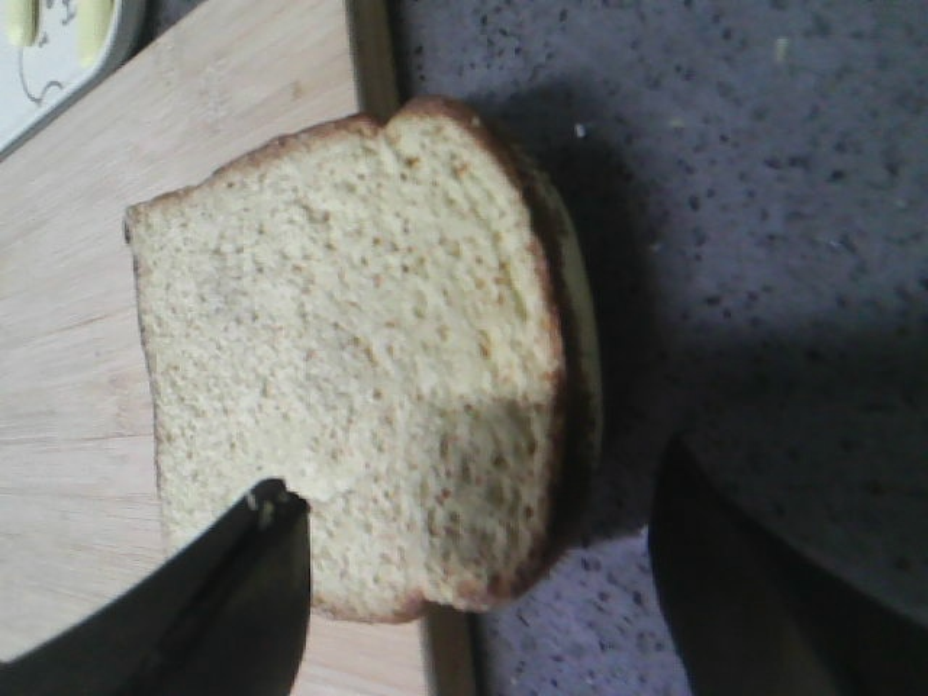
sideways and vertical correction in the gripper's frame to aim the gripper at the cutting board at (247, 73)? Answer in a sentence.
It's 6.6 cm left and 6.8 cm up in the gripper's frame.
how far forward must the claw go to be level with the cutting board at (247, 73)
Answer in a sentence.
That'd be 12.6 cm.
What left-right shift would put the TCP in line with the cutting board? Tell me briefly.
Around 6.6 cm left.
